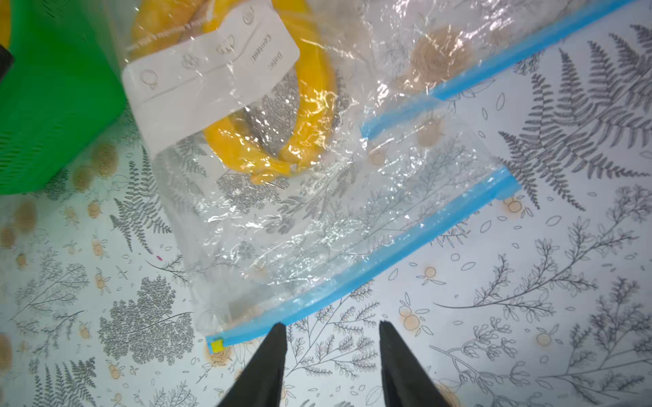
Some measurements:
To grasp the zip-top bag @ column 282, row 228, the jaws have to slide left.
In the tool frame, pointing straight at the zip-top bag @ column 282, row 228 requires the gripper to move down.
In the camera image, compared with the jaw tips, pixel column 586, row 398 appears lower.
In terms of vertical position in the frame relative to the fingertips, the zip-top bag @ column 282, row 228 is further up.
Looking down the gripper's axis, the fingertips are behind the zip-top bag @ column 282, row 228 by 122 mm.
